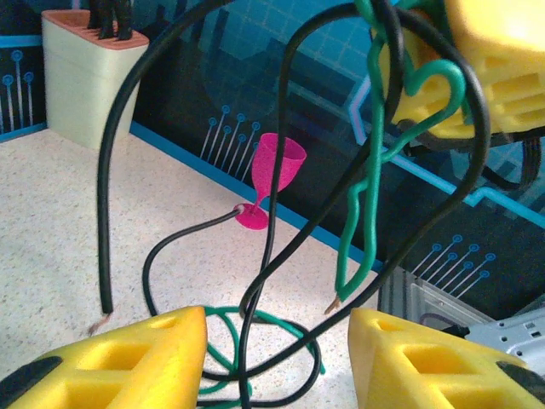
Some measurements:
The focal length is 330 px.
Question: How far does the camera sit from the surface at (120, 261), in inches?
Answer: 18.4 in

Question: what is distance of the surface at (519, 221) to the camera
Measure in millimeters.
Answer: 601 mm

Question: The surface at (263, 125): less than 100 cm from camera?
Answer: Yes

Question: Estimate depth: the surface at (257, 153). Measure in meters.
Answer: 0.572 m

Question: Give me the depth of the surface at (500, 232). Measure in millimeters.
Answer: 620 mm

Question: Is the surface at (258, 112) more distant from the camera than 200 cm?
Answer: No

